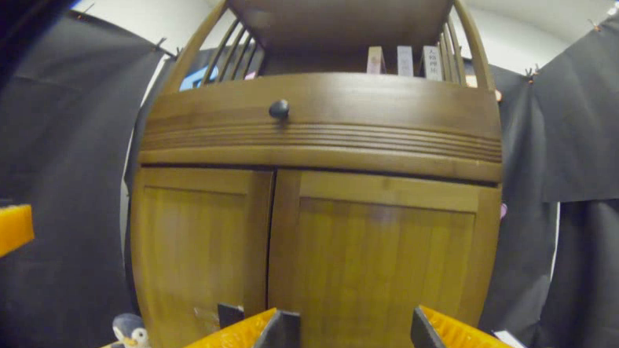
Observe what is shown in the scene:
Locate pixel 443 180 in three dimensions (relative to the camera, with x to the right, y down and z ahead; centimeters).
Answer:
(15.7, 0.4, 26.8)

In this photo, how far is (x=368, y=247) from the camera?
0.902 feet

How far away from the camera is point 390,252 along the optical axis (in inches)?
10.51

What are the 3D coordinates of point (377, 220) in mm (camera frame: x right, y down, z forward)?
(78, 60, 279)

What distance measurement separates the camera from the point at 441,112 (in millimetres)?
286

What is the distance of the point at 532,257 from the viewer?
696 millimetres

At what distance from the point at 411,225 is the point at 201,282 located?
0.308 metres

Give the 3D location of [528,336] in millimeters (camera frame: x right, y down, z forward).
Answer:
(968, 791, 564)

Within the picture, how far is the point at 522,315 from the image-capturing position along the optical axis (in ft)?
2.058

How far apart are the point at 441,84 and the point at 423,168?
15.1 centimetres

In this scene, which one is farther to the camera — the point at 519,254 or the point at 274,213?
the point at 519,254

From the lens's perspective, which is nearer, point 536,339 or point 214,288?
point 214,288

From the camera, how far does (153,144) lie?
39.1 cm

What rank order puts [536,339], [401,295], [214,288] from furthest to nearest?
[536,339], [214,288], [401,295]

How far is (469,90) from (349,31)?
604mm

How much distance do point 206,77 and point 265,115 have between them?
1.284 feet

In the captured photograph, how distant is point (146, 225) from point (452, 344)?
1.473ft

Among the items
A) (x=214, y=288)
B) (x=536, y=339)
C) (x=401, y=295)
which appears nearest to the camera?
(x=401, y=295)

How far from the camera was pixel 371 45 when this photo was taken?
29.78 inches

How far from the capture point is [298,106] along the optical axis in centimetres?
33.6

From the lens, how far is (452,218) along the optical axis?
0.839ft

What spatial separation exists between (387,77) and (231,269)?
36.7 centimetres

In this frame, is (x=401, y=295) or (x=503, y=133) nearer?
(x=401, y=295)
